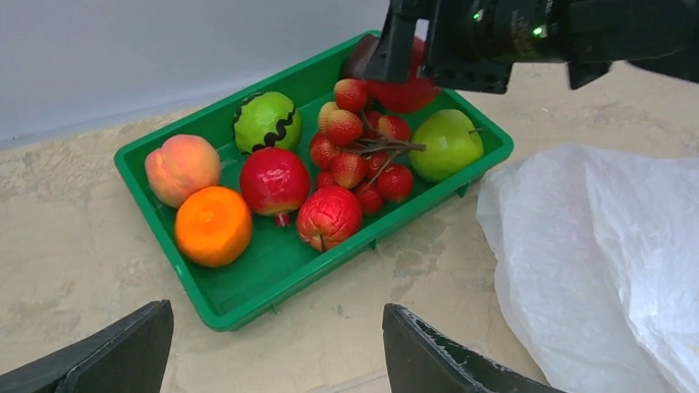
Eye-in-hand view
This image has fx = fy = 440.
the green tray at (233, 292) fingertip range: 31.4 centimetres
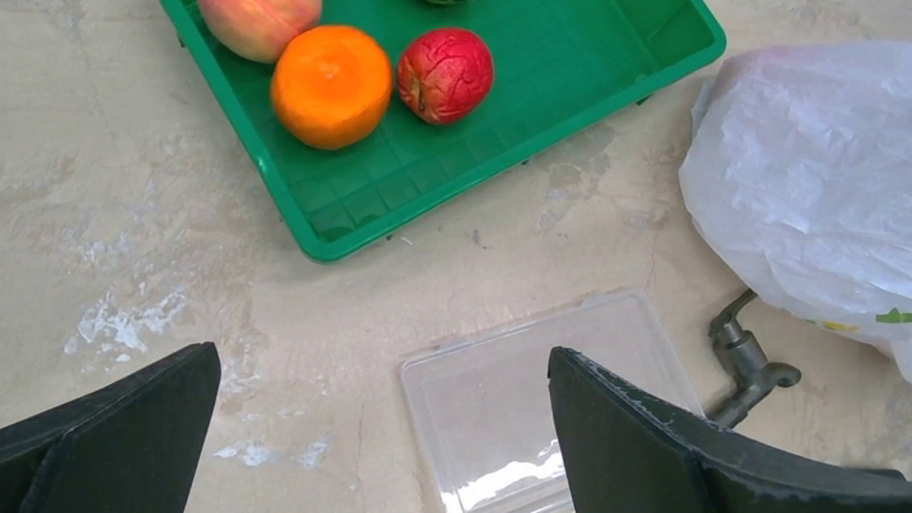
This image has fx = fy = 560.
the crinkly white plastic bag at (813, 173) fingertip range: 35.7 centimetres
